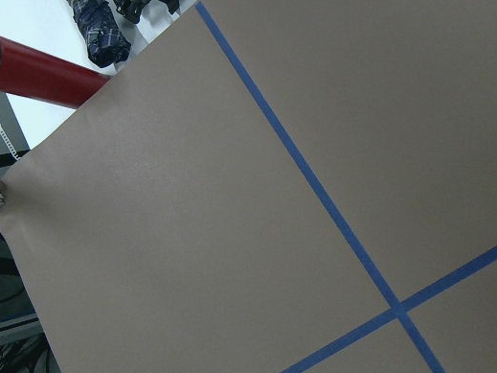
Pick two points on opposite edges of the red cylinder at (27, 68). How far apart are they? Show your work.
Actual size ≈ 6.0 cm
Edges: (18, 94), (34, 49)
Apparent size = √((34 - 18)² + (94 - 49)²) = 48 px
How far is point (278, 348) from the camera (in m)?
0.46
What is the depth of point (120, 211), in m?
0.55
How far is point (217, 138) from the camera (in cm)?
50.6
